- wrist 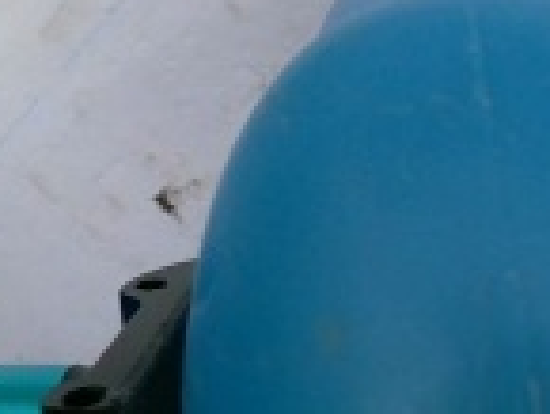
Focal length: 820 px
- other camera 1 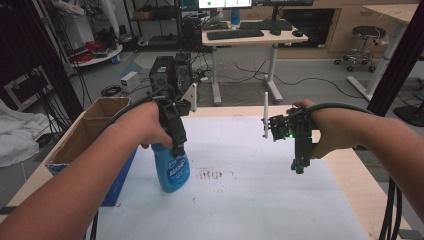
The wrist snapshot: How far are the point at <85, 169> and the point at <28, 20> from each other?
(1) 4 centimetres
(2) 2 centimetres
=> (1) 4 centimetres
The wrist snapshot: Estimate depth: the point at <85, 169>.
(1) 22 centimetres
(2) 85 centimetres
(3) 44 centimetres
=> (1) 22 centimetres
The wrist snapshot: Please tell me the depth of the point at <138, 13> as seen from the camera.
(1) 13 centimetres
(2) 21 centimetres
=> (2) 21 centimetres
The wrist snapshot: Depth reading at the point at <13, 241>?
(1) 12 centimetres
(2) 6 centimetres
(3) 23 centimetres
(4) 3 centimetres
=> (3) 23 centimetres
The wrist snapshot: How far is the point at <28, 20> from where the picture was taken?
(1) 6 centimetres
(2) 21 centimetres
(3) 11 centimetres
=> (2) 21 centimetres
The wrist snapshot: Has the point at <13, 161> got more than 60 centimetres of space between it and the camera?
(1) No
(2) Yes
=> (1) No
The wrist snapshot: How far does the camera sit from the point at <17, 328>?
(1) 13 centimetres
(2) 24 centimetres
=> (2) 24 centimetres
